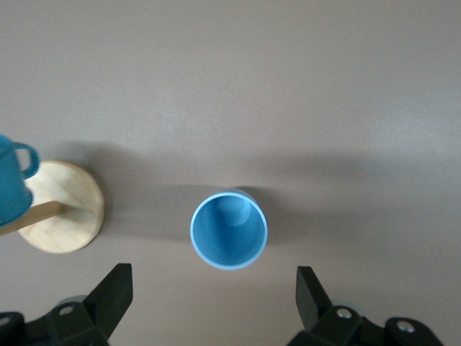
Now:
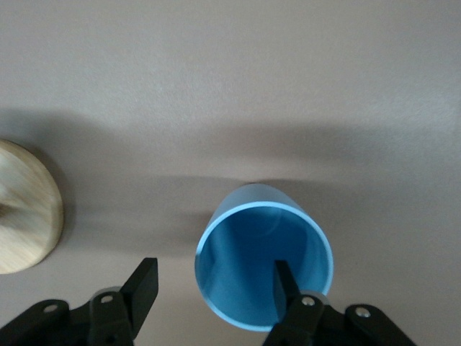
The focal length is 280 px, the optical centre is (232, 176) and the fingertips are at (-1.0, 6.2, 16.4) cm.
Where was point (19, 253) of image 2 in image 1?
[74, 238]
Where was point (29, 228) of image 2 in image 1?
[82, 220]
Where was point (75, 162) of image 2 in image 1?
[114, 176]
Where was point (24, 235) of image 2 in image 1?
[79, 225]
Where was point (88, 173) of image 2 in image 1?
[122, 183]
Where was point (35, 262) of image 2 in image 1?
[84, 245]
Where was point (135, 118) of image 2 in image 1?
[154, 147]
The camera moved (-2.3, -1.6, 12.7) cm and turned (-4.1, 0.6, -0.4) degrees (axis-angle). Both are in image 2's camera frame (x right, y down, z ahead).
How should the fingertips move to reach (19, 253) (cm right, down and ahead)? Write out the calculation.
Match in image 1: (74, 238)
Lens distortion: small
With the camera's turn undone = (74, 238) rotated by (4.1, -0.6, 0.4) degrees = (72, 216)
Shift in x = 72 - 19 = 53 px
Pixels from centre = 72 - 232 = -160 px
Depth = (focal length * move right - pixels from centre * move ahead) / shift = (280 * (-2.3) - (-160) * 12.7) / 53 = (-644 - (-2032)) / 53 = 1388 / 53 = 26.2 cm
Right of the camera: about -20.2 cm
Down from the camera: about 7.3 cm
From the fingertips = (right, down, depth) - fingertips = (-20.2, 7.3, 26.2) - (-1.0, 6.2, 16.4) = (-19.2, 1.1, 9.8) cm
Between the fingers? no
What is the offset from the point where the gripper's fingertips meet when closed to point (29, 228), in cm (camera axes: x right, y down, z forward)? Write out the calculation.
Match in image 1: (82, 220)
Lens distortion: small
With the camera's turn undone = (82, 220) rotated by (4.1, -0.6, 0.4) degrees = (79, 199)
Shift in x = 79 - 29 = 50 px
Pixels from centre = 79 - 232 = -153 px
Depth = (focal length * move right - pixels from centre * move ahead) / shift = (280 * (-2.3) - (-153) * 12.7) / 50 = (-644 - (-1943.1)) / 50 = 1299.1 / 50 = 26.0 cm
Right of the camera: about -19.1 cm
Down from the camera: about 4.9 cm
From the fingertips = (right, down, depth) - fingertips = (-19.1, 4.9, 26.0) - (-1.0, 6.2, 16.4) = (-18.1, -1.3, 9.6) cm
Between the fingers? no
